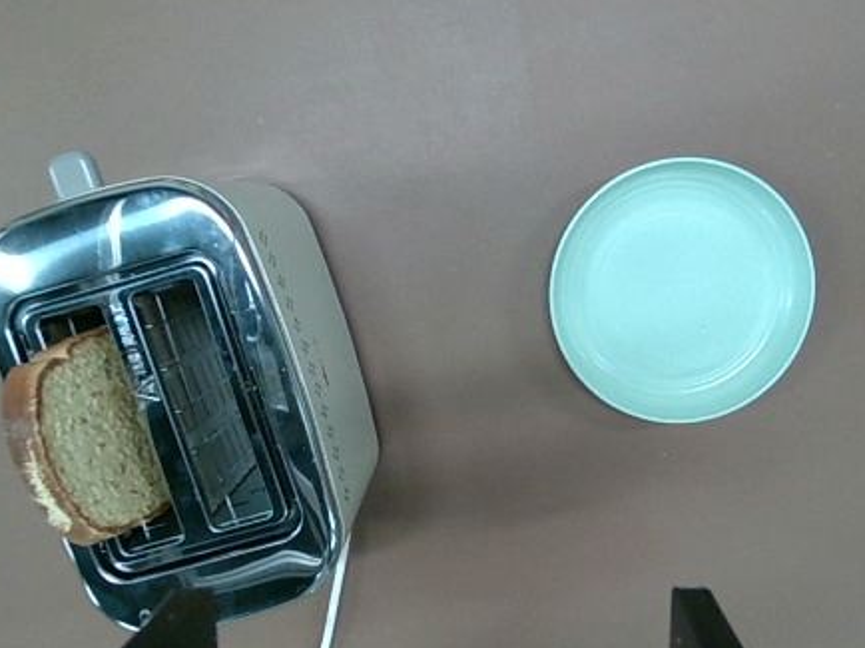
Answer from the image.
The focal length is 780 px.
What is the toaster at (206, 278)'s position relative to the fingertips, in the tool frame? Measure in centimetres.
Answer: Left 14.1 cm / up 5.9 cm / forward 24.5 cm.
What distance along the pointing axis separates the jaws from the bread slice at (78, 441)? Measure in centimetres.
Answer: ~22.4 cm.
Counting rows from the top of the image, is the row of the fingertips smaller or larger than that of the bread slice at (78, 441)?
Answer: Larger.
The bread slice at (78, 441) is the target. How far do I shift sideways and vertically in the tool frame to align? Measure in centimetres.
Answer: Left 20.1 cm / down 2.3 cm.
